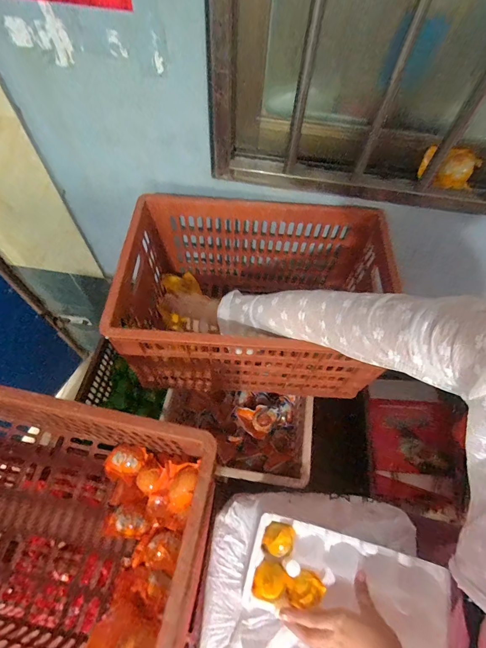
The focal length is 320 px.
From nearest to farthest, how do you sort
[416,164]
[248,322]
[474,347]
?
[474,347]
[248,322]
[416,164]

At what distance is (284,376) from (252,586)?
32.9cm

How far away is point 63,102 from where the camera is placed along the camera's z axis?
516 millimetres

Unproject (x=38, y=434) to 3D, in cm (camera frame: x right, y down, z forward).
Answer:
(-38.8, 21.0, 60.5)

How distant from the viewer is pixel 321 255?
0.715m

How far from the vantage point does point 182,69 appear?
0.458m

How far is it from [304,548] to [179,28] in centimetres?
79.0

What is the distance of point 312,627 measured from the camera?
0.435 metres

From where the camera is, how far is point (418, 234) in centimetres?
67.0

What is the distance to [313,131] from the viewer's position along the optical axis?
0.576 m

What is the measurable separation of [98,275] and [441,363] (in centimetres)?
90.2

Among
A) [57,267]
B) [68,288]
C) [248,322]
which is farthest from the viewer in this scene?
[68,288]

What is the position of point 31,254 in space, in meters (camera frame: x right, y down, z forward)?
(-0.582, -0.193, 0.878)

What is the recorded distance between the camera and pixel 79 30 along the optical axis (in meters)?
0.435

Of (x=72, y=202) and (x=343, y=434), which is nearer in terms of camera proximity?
(x=72, y=202)

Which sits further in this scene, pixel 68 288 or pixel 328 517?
pixel 68 288

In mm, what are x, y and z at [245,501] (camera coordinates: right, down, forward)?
(4, 310, 556)

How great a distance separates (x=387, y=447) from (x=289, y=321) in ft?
2.930

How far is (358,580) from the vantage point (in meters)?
0.470

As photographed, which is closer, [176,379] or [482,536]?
[482,536]

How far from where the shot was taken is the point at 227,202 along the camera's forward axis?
2.002ft

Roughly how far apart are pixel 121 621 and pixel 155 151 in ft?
2.429

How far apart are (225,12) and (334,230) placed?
37.8 centimetres
